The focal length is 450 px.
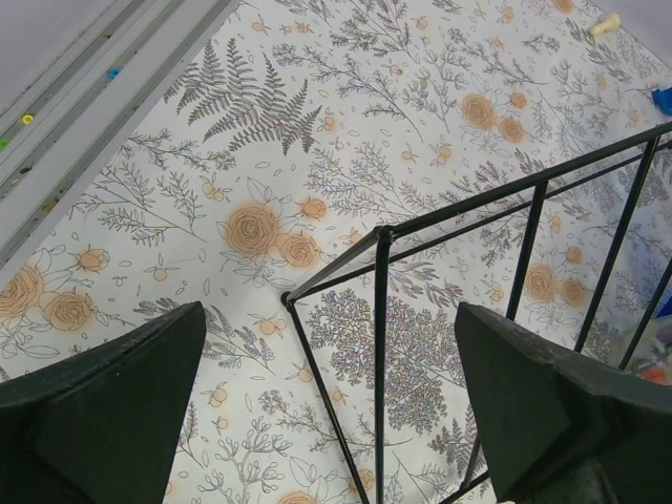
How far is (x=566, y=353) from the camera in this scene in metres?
0.098

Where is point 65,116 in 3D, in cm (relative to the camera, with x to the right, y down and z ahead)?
(-21.7, -10.9, 36.0)

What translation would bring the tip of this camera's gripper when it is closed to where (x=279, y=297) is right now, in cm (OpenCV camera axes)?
(-4.2, 1.6, 21.0)

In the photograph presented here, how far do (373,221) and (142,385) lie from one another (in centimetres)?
31.2

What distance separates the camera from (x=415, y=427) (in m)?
0.370

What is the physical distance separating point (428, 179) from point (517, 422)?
345 mm

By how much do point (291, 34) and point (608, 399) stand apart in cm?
41.8

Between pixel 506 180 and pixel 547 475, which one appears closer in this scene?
pixel 547 475

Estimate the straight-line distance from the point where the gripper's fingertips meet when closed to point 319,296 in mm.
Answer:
221

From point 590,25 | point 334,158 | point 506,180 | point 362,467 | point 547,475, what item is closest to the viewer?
point 547,475

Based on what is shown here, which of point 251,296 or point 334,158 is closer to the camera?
point 251,296

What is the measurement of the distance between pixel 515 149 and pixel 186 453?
0.410 meters

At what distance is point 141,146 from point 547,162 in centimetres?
39.6

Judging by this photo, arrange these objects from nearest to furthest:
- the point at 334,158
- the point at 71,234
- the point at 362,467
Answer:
the point at 71,234 → the point at 362,467 → the point at 334,158

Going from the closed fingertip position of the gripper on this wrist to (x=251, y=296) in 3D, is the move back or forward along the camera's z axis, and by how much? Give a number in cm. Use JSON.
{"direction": "forward", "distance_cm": 20.3}

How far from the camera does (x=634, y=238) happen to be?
0.489 metres

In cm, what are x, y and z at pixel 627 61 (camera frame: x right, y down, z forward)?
(35.7, -23.3, 54.9)

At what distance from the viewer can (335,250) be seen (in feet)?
1.253

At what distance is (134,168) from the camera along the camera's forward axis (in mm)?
347

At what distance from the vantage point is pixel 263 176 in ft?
1.234

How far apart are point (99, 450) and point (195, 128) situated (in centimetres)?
32.3

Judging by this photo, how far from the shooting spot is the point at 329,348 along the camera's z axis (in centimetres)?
36.2

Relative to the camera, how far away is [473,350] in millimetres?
132

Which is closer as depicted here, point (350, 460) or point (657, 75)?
point (350, 460)

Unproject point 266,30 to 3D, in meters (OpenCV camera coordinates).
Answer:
(-0.063, -0.199, 0.407)

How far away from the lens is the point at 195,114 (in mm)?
370

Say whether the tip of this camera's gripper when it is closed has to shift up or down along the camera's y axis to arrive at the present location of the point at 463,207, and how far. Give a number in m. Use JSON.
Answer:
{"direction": "up", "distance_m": 0.038}
